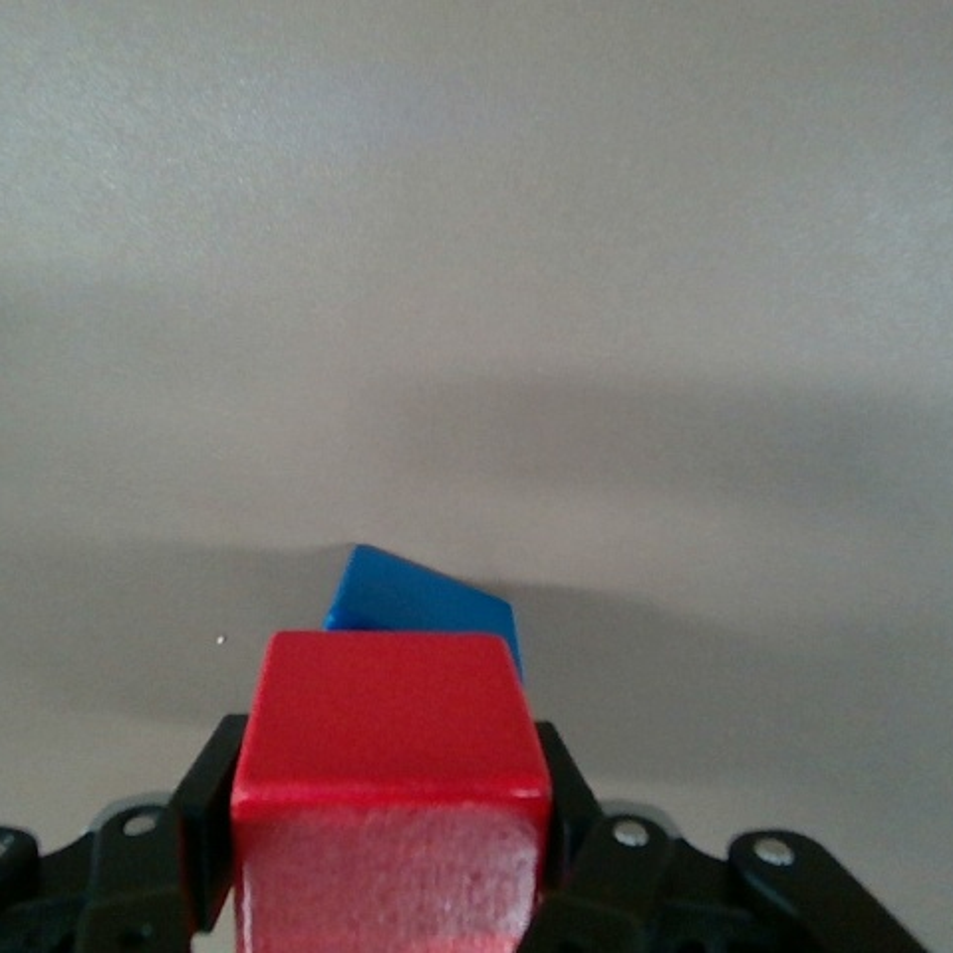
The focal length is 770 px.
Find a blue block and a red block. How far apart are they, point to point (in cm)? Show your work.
Blue block: pixel (388, 594), depth ≈ 21.1 cm
Red block: pixel (392, 793), depth ≈ 11.9 cm
Difference across the image ≈ 1.9 cm
Depth difference = 21.1 − 11.9 = 9.2 cm
Straight-line distance = √(difference across the image² + depth difference²) = √(1.9² + 9.2²) = 9.4 cm
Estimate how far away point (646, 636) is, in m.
0.234
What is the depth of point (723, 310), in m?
0.210
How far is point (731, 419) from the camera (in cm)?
21.7
